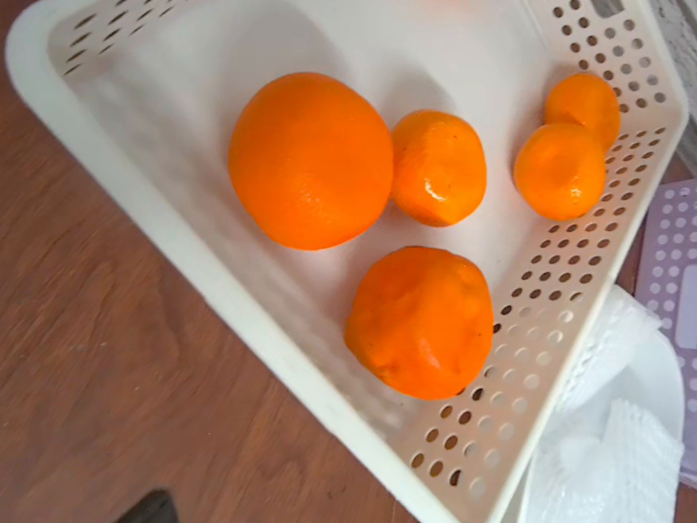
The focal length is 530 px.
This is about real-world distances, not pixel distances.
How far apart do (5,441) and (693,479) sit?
408 millimetres

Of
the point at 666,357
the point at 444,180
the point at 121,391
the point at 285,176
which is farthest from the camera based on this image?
the point at 666,357

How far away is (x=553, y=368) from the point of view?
0.283 metres

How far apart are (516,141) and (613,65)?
0.098m

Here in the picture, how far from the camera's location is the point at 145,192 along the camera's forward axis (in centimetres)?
17.8

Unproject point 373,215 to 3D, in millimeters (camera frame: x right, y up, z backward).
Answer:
(13, 21, -255)

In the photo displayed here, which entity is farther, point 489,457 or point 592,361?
point 592,361

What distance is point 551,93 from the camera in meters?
0.373

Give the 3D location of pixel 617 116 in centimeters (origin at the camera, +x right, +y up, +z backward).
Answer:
(20.4, 10.2, -36.8)

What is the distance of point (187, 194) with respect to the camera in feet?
0.865

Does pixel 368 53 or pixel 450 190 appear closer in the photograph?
pixel 450 190

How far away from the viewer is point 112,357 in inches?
9.93

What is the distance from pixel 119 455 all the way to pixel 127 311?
0.181ft

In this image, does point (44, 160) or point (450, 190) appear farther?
point (450, 190)

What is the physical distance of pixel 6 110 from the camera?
0.764ft

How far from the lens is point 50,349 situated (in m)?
0.242

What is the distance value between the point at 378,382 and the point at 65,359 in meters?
0.149

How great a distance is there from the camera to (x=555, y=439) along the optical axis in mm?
303

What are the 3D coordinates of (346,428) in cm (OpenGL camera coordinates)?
(0.2, -5.8, -21.4)

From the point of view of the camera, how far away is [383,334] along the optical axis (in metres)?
0.260

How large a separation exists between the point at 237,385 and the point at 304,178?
0.340ft

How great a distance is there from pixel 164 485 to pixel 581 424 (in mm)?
227

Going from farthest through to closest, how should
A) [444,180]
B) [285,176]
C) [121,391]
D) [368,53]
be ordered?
[368,53], [444,180], [121,391], [285,176]
